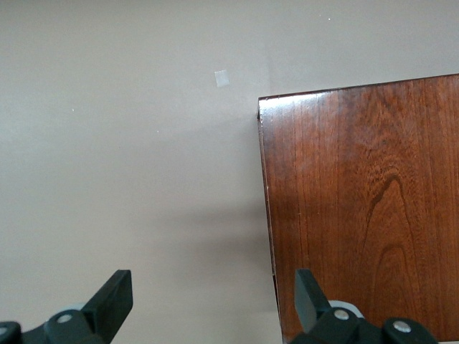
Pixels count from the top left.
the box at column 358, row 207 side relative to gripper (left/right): Right.
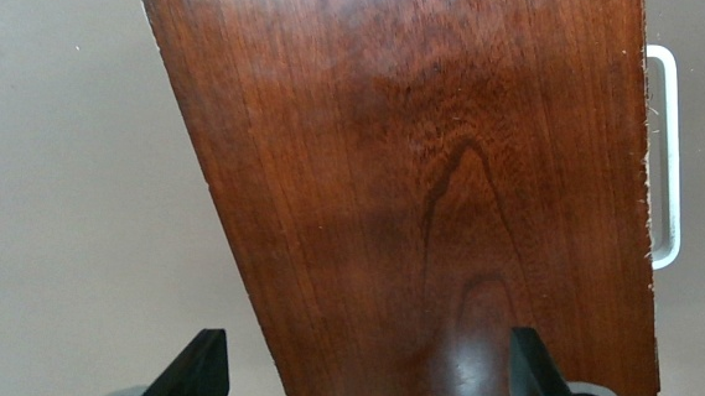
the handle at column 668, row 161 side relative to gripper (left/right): Right.
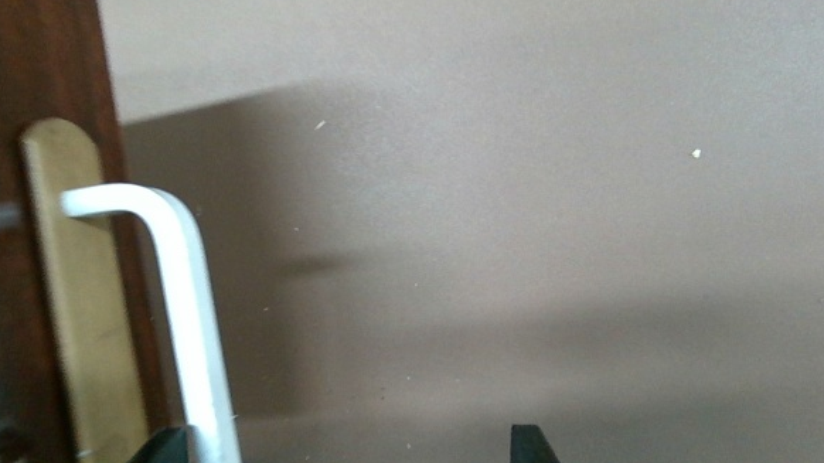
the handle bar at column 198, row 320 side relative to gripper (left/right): Left.
